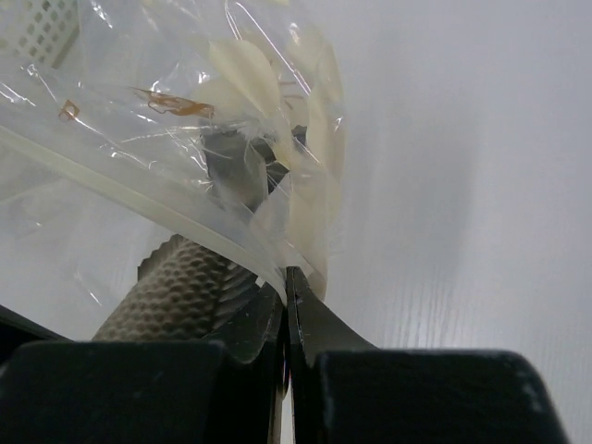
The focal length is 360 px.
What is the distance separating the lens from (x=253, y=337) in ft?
0.263

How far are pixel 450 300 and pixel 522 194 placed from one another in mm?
89

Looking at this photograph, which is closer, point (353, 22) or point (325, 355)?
point (325, 355)

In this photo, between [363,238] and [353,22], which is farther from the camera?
[353,22]

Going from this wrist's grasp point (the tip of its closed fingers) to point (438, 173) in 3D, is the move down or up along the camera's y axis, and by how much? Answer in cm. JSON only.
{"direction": "up", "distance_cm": 5.7}

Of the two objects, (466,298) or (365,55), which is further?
(365,55)

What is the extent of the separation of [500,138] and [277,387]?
9.89 inches

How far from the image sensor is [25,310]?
0.270m

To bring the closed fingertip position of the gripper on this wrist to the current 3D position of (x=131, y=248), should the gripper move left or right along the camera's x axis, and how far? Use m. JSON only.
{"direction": "left", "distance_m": 0.119}

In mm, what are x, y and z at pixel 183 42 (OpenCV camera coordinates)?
(-91, -148, 290)

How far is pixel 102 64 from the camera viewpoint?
296 mm

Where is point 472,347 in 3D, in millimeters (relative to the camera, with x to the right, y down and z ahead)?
(115, 79, 233)

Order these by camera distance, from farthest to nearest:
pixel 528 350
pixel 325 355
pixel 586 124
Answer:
1. pixel 586 124
2. pixel 528 350
3. pixel 325 355

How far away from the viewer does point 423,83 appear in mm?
269

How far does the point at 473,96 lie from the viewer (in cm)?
26.3

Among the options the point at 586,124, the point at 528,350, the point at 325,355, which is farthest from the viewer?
the point at 586,124

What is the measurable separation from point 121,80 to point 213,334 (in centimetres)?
28.3

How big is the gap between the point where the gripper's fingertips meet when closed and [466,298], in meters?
0.150

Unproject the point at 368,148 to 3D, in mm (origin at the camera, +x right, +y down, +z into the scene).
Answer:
(53, -56, 264)

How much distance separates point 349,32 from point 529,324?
247 mm

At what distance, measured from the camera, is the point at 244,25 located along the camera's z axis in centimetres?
28.9

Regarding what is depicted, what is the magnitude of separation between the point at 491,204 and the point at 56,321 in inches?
12.76

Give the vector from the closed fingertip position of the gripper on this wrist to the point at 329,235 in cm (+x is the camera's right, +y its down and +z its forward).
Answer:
(2.7, -1.3, 10.5)

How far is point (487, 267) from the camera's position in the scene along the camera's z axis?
241 millimetres

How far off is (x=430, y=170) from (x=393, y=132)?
38mm

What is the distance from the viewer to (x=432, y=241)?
0.248 meters

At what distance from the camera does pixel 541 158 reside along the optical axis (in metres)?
0.250
